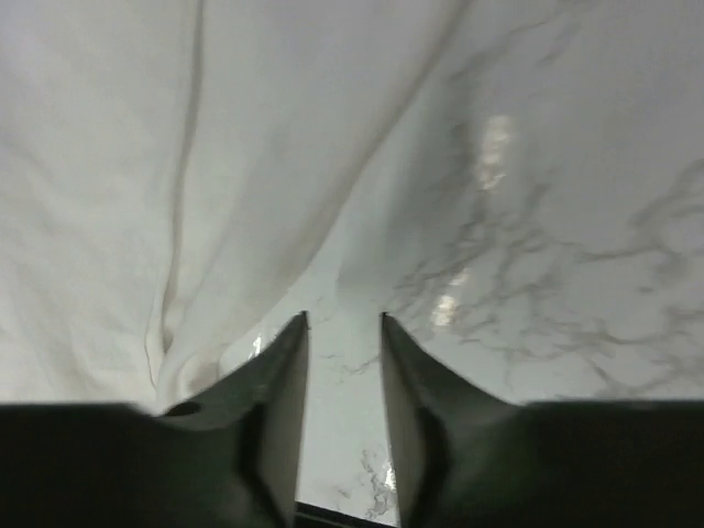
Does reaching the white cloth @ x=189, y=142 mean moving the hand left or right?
Left.
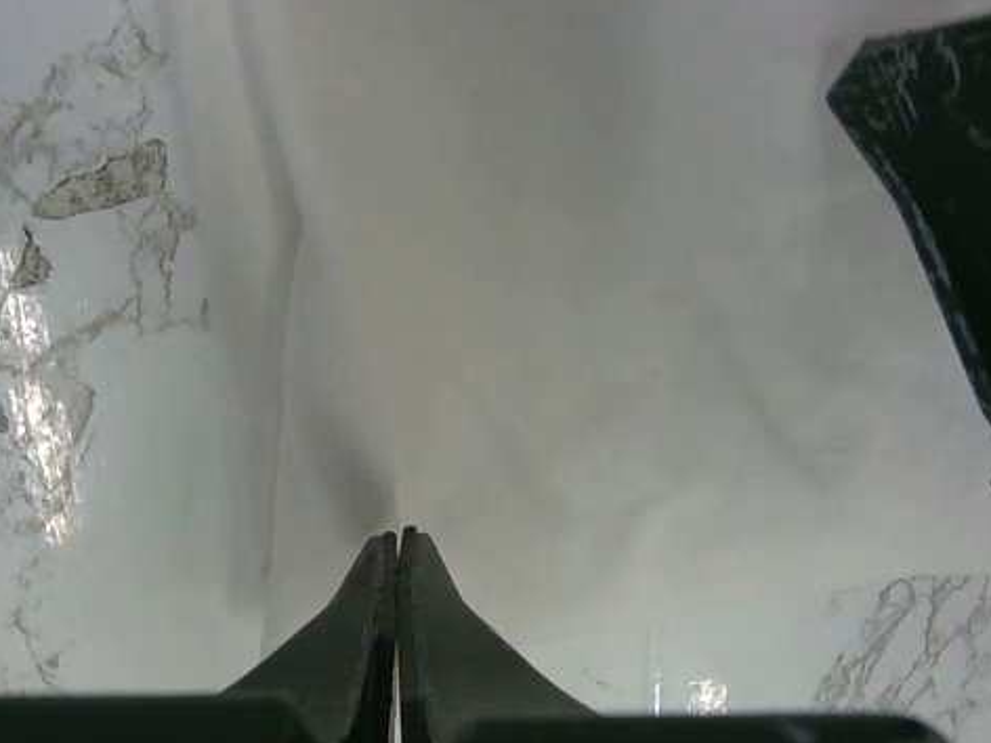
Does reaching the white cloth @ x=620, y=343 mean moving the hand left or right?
Right.
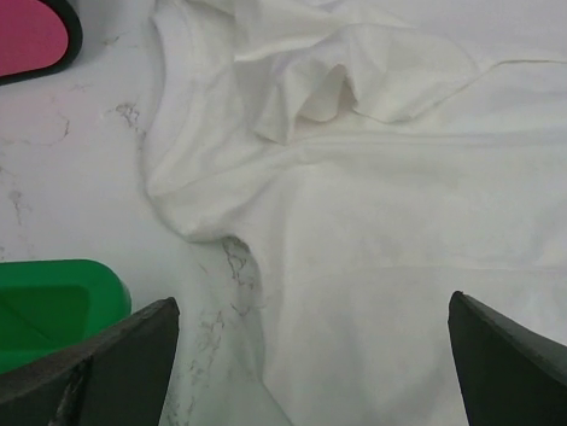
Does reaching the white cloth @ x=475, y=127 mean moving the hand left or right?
Right.
